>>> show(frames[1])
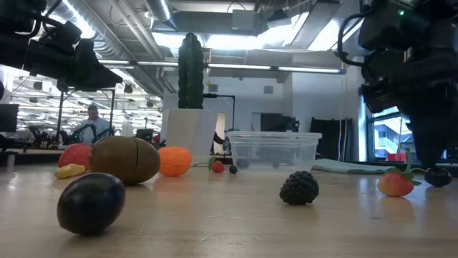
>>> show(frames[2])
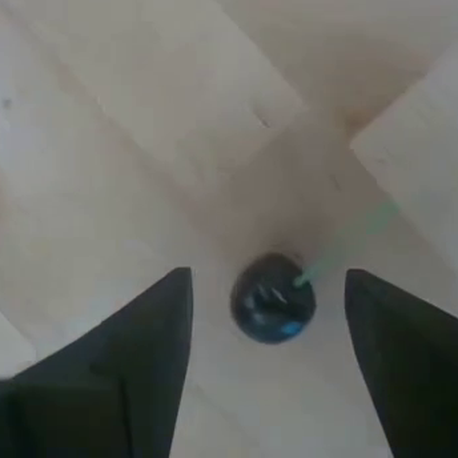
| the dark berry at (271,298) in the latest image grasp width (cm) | 2.4 |
